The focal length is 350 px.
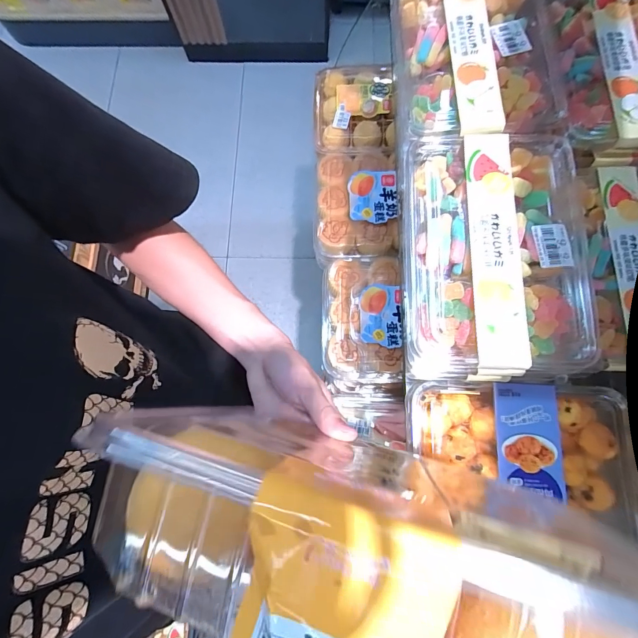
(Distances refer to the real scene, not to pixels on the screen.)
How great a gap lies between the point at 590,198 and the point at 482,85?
0.177 m

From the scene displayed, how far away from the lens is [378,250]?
2.093ft

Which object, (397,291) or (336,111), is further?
(336,111)

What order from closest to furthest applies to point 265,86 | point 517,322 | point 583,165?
point 517,322 → point 583,165 → point 265,86

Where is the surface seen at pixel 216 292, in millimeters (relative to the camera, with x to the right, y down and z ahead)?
(-98, -26, 332)

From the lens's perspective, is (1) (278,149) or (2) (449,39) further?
(1) (278,149)

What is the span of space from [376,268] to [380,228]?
8.2 cm

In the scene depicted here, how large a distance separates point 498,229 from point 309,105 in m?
1.466

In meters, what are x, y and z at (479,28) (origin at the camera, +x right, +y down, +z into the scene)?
(0.161, -0.291, 0.348)

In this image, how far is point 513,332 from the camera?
0.933ft

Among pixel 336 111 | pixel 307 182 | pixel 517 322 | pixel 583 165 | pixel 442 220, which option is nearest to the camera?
pixel 517 322

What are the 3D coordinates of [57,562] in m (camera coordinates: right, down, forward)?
(-0.142, 0.133, 0.189)

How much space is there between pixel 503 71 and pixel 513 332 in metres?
0.262

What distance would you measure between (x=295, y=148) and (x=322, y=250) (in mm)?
1046

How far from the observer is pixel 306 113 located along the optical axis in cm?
148.2

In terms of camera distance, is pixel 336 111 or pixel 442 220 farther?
pixel 336 111

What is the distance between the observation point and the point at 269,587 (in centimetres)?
9.9

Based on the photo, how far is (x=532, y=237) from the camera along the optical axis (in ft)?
1.000

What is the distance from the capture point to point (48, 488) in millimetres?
184

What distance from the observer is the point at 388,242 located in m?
0.632

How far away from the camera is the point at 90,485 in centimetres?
20.9

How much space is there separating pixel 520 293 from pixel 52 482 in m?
0.345

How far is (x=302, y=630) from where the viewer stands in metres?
0.098
